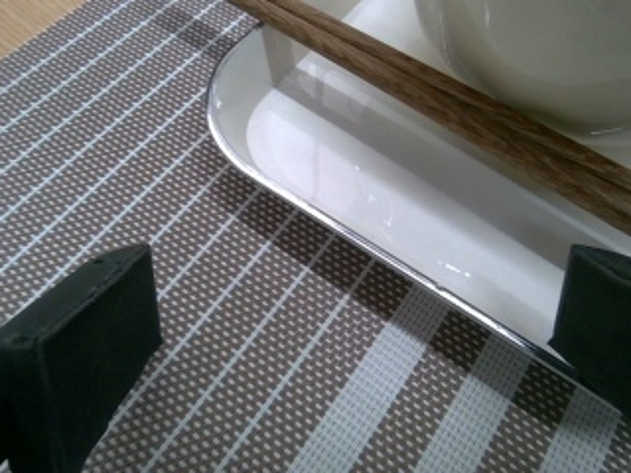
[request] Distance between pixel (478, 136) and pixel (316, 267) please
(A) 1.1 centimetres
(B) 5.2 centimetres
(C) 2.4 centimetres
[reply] (B)
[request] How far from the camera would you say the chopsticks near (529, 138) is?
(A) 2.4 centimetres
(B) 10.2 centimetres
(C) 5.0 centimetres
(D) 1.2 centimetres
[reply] (B)
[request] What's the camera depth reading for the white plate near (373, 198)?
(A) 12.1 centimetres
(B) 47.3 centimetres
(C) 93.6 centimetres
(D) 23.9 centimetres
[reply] (A)
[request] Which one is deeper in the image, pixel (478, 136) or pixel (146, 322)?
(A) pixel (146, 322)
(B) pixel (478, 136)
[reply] (B)
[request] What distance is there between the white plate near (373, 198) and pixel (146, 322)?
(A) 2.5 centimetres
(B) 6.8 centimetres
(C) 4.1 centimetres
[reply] (B)
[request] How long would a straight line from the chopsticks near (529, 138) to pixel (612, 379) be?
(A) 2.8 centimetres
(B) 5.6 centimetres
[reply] (B)
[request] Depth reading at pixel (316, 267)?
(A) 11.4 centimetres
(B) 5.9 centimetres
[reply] (A)
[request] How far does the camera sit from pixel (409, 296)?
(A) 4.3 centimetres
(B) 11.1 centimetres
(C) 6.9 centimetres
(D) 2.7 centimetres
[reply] (B)
